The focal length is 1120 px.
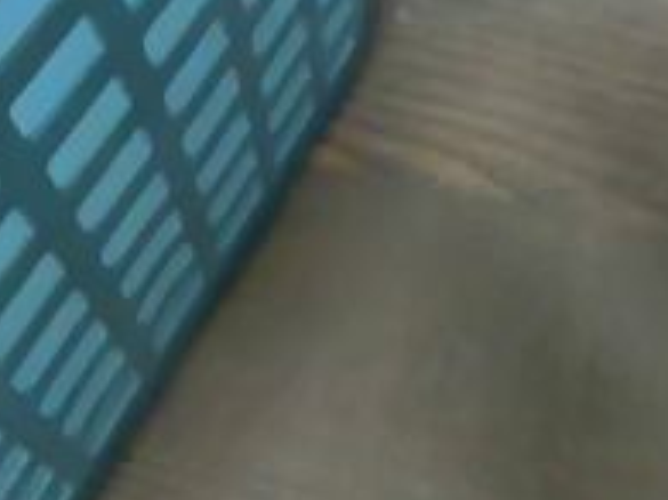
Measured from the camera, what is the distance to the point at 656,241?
1.345 ft

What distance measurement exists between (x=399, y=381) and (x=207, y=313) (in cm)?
6.9

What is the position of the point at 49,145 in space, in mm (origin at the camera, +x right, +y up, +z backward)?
(-57, 22, -252)

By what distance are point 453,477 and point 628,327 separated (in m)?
0.083

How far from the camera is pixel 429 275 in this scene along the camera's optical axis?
41.9cm

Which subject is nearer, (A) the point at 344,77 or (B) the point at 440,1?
(A) the point at 344,77

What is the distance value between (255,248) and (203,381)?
2.10 inches

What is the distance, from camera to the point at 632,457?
1.240 feet

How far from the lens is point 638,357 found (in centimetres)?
39.2

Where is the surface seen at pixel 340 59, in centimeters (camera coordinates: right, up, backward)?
(0.4, 6.7, -40.4)

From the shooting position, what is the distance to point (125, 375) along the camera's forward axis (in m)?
0.351

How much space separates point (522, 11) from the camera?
1.525 feet

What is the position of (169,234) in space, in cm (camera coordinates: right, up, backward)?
(-4.3, 0.5, -33.1)

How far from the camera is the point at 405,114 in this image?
450 mm

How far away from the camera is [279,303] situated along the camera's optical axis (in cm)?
42.3

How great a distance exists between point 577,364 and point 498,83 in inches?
4.90

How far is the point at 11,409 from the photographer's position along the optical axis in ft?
0.960

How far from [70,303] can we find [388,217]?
163mm
